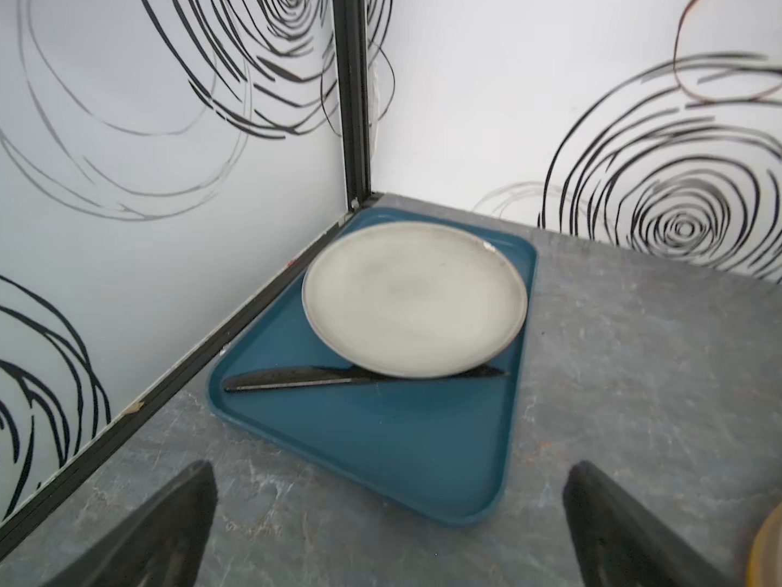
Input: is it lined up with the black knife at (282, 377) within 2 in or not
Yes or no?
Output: No
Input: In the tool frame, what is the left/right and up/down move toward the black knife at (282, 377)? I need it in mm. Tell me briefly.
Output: You'd move 85 mm left and 110 mm down.
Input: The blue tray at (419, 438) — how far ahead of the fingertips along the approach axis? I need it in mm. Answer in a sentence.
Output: Measured along the approach axis, the fingertips are short of the blue tray at (419, 438) by 111 mm.
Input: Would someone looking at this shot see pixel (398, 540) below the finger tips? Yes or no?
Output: Yes.
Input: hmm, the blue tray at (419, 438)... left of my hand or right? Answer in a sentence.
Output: Compared with the jaws, the blue tray at (419, 438) is off to the right.
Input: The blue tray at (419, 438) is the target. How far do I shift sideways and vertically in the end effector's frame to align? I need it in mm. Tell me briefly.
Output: The gripper should go 18 mm right and 123 mm down.
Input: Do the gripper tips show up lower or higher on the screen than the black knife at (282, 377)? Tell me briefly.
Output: The gripper tips are lower in the photo.
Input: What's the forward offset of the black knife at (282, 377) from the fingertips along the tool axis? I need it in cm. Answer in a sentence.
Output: The approach-axis offset between the TCP and the black knife at (282, 377) is 15.2 cm.
